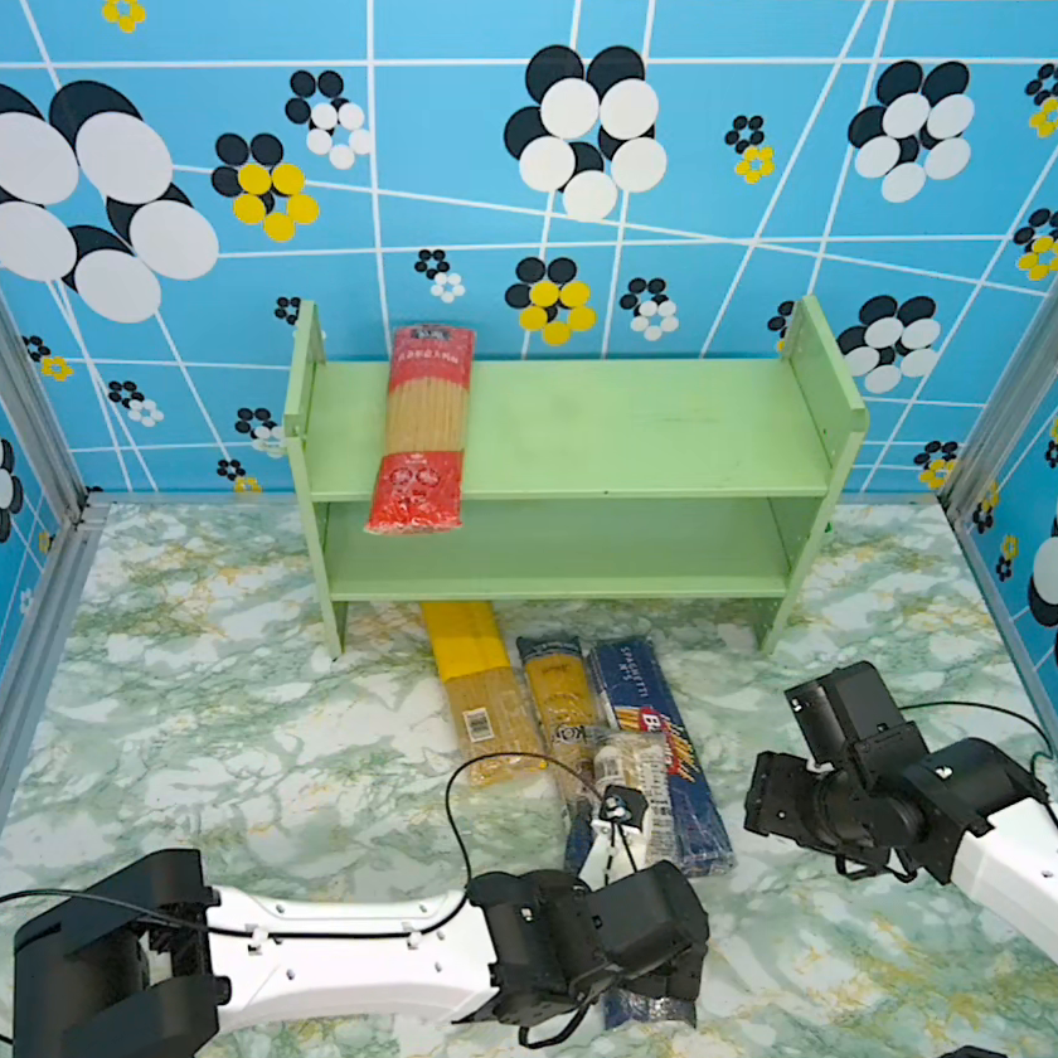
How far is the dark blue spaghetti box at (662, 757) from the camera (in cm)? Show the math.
Real size ≈ 28.0 cm
Edge pixels: (603, 638), (720, 876)
Size in pixels = √((720 - 603)² + (876 - 638)²) = 265 px
Focal length ≈ 930 px
Distance from the camera = focal length × real size / size in pixels = 930 × 28.0 / 265 = 98.3 cm
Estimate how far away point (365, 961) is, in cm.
49.4
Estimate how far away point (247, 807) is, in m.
0.95
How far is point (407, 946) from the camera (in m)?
0.51
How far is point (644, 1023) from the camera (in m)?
0.81
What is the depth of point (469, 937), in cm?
54.3
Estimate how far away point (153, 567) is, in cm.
115.6
